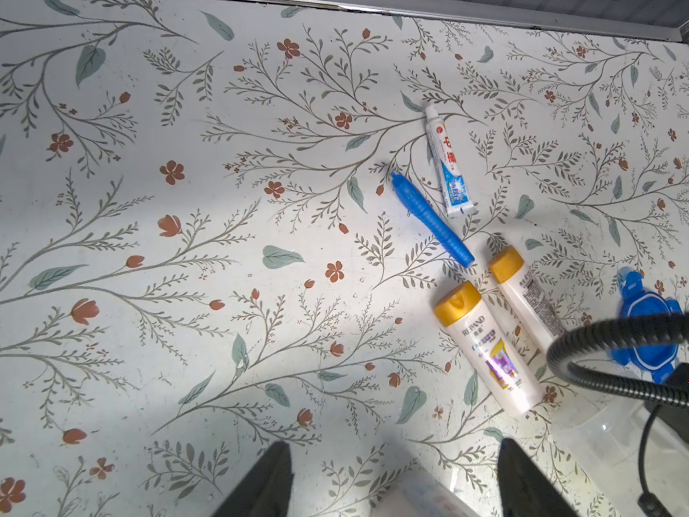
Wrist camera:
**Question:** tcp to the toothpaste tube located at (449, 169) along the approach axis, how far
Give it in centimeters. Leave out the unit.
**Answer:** 26.2

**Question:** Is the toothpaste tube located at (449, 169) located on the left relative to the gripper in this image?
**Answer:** no

